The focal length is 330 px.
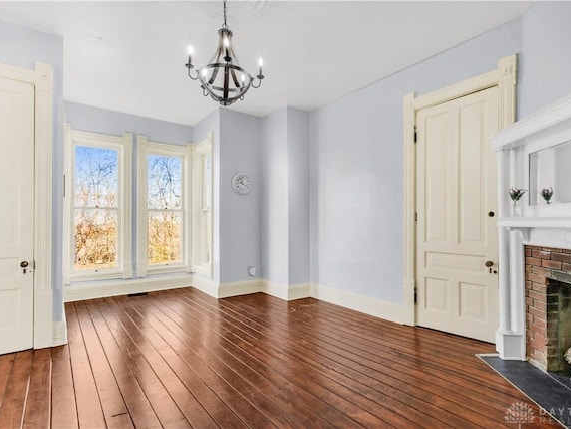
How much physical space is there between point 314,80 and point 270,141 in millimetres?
1551

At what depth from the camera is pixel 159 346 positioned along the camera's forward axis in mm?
3273

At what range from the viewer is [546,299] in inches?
99.9

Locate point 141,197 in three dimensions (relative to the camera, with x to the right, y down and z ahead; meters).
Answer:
(-2.51, -0.30, 5.80)

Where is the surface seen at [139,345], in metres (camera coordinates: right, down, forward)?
(-1.45, 1.30, 3.31)

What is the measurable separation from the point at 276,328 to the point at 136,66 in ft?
11.5

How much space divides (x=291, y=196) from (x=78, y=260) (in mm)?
3580

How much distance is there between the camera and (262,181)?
5.80 m

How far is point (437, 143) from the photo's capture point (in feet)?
11.9

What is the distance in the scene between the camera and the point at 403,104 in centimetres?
391

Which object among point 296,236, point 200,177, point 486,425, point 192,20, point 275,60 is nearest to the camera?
point 486,425

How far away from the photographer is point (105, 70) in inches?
160

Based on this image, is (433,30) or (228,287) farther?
(228,287)

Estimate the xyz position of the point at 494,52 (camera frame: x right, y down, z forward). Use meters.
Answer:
(2.01, -1.55, 3.09)

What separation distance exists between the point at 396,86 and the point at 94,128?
15.4ft

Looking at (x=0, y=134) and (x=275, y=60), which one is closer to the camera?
(x=0, y=134)

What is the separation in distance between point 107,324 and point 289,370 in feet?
8.27

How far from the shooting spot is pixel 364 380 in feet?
8.29

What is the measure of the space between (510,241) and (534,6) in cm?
201

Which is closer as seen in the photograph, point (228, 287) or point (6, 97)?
point (6, 97)

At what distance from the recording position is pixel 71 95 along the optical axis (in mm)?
4948

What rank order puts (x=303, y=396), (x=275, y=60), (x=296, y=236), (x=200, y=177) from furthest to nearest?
1. (x=200, y=177)
2. (x=296, y=236)
3. (x=275, y=60)
4. (x=303, y=396)

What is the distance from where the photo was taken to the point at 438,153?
361cm
